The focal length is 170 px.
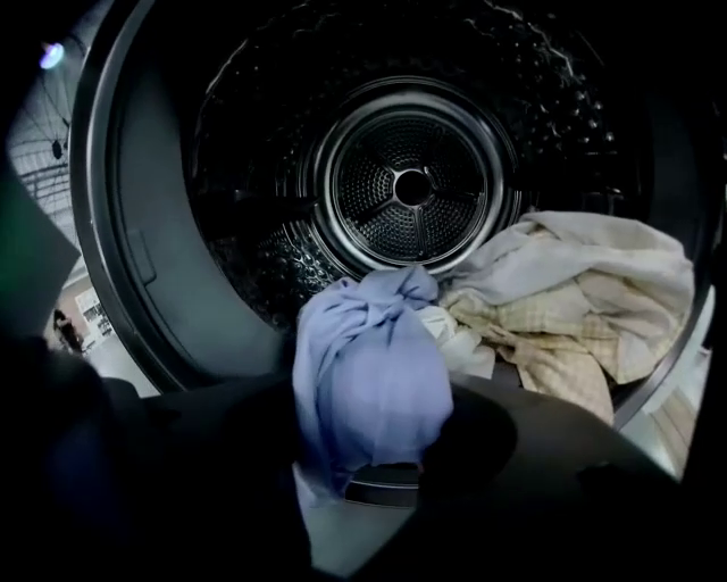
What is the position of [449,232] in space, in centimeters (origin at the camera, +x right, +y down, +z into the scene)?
(22.8, -14.4, 43.6)

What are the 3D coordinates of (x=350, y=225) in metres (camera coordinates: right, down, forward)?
(-0.044, -0.163, 0.456)

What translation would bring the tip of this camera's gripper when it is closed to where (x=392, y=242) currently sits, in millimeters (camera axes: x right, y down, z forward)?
(79, -171, 362)

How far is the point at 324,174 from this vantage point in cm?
39.3

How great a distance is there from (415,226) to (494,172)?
26.1 cm

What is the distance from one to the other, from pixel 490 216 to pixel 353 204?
0.369m

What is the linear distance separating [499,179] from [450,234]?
201 millimetres

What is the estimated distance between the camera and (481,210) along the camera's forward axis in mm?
390

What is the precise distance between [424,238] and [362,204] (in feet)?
0.629

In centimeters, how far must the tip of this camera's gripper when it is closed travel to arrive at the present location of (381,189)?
43.9

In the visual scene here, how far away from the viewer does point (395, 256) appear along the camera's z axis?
18.92 inches

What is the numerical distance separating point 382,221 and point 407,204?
0.081 metres

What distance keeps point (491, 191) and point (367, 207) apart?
33.6 centimetres

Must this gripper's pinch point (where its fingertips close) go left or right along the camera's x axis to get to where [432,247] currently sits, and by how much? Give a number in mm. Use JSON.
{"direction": "right", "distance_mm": 191}

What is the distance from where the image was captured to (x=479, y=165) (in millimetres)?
345

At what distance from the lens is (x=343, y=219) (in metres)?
0.449

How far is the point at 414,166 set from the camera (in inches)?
15.21

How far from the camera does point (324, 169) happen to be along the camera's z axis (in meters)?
0.388

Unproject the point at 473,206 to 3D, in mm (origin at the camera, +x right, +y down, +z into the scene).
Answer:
(286, -211, 395)

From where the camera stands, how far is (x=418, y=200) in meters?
0.419

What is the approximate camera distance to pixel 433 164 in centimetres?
37.5
